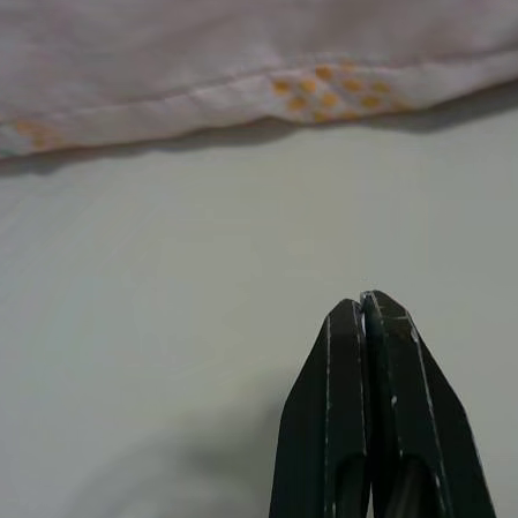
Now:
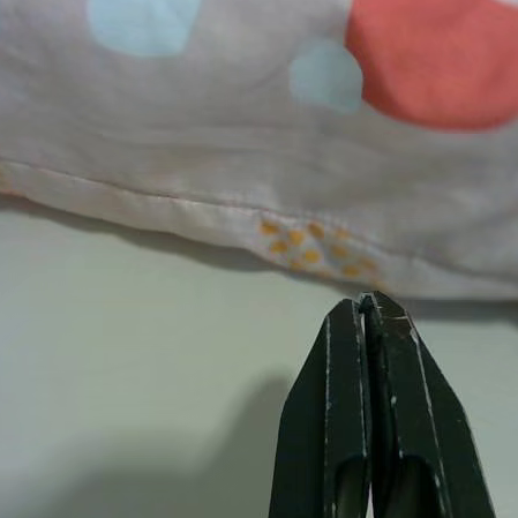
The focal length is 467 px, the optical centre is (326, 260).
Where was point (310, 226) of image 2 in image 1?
[317, 70]
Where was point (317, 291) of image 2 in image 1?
[346, 136]
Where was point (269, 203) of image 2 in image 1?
[272, 62]
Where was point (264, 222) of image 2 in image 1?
[275, 82]
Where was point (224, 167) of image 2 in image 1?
[218, 42]
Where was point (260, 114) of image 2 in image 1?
out of view
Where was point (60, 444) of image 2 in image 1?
[178, 327]
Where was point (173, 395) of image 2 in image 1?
[252, 264]
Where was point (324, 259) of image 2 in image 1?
[342, 99]
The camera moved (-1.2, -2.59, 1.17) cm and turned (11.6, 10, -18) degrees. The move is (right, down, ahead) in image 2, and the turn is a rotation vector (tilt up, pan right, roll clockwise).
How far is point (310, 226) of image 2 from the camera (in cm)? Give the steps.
In image 1: (317, 70)
Lens distortion: small
Without the rotation = (317, 70) rotated by (-11.6, -10, 18) degrees = (281, 165)
Parallax in y = 165 − 226 = -61 px
Pixels from centre = 165 − 260 = -95 px
Depth = (focal length × move down − pixels from centre × move ahead) / parallax = (467 × (-2.59) − (-95) × 1.17) / (-61) = (-1209.53 − (-111.15)) / (-61) = -1098.38 / (-61) = 18.0 cm
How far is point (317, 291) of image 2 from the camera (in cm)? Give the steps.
In image 1: (346, 136)
Lens distortion: small
Without the rotation = (346, 136) rotated by (-11.6, -10, 18) degrees = (288, 231)
Parallax in y = 231 − 291 = -60 px
Pixels from centre = 231 − 260 = -29 px
Depth = (focal length × move down − pixels from centre × move ahead) / parallax = (467 × (-2.59) − (-29) × 1.17) / (-60) = (-1209.53 − (-33.93)) / (-60) = -1175.6 / (-60) = 19.6 cm
